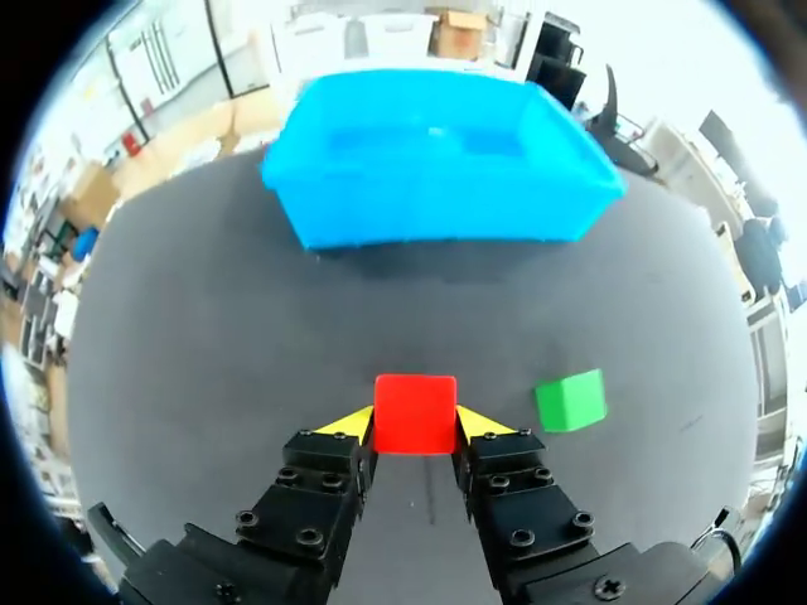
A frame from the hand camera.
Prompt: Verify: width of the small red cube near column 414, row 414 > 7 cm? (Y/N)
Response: N

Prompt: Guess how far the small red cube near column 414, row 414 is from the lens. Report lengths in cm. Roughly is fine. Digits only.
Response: 10

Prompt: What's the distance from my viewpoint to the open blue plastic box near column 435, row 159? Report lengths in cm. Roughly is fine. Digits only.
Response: 11

